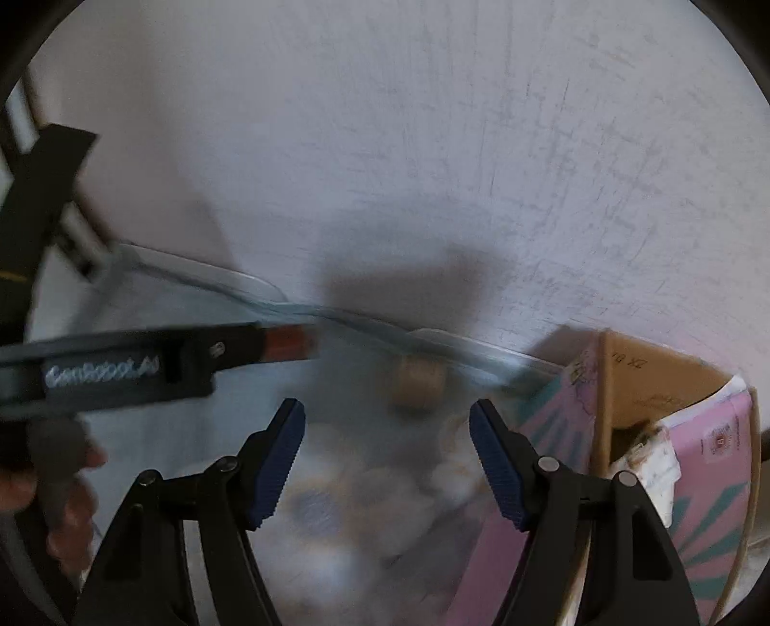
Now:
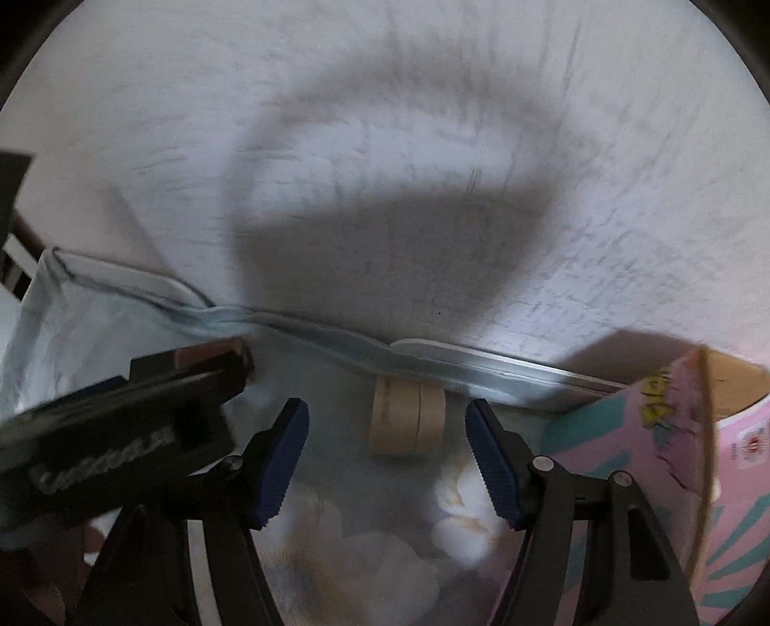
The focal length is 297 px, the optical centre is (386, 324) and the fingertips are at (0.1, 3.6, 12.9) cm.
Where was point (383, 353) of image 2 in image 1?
[406, 338]
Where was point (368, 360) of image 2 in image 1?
[396, 343]
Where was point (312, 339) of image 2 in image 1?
[358, 328]
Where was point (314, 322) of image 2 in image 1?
[361, 316]
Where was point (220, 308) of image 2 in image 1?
[292, 304]
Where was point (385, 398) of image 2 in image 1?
[405, 371]
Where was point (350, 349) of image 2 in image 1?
[384, 335]
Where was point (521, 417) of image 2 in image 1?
[506, 398]
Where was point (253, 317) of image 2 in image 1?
[318, 311]
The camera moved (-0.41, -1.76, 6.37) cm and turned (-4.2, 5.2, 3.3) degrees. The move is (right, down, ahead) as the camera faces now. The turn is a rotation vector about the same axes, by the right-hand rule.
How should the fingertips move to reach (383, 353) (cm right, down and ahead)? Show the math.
Same point in image 1: (406, 338)
Lens distortion: small
Corrected for the turn = (406, 338) rotated by (4.2, -5.2, -3.3) degrees = (379, 316)
Shift in y = 316 - 353 = -37 px
Pixels from centre = 316 - 324 = -8 px
Depth = (focal length * move down - pixels from centre * move ahead) / shift = (297 * (-1.76) - (-8) * 6.37) / (-37) = (-522.72 - (-50.96)) / (-37) = -471.76 / (-37) = 12.8 cm
Right of the camera = (x - centre x) * depth / focal length = (383 - 386) * 12.8 / 297 = -0.1 cm
Down from the camera = (y - centre y) * depth / focal length = (353 - 324) * 12.8 / 297 = 1.2 cm
From the fingertips = (right, down, depth) - fingertips = (-0.1, 1.2, 12.8) - (0.1, 3.6, 12.9) = (-0.2, -2.4, -0.1) cm
Between the fingers? no
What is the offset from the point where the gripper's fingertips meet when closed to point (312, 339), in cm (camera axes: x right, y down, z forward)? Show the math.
Same point in image 1: (358, 328)
Lens distortion: small
Corrected for the turn = (358, 328) rotated by (4.2, -5.2, -3.3) degrees = (330, 309)
Shift in y = 309 - 339 = -30 px
Pixels from centre = 309 - 324 = -15 px
Depth = (focal length * move down - pixels from centre * move ahead) / shift = (297 * (-1.76) - (-15) * 6.37) / (-30) = (-522.72 - (-95.55)) / (-30) = -427.17 / (-30) = 14.2 cm
Right of the camera = (x - centre x) * depth / focal length = (312 - 386) * 14.2 / 297 = -3.5 cm
Down from the camera = (y - centre y) * depth / focal length = (339 - 324) * 14.2 / 297 = 0.7 cm
From the fingertips = (right, down, depth) - fingertips = (-3.5, 0.7, 14.2) - (0.1, 3.6, 12.9) = (-3.6, -2.9, 1.3) cm
Between the fingers? no
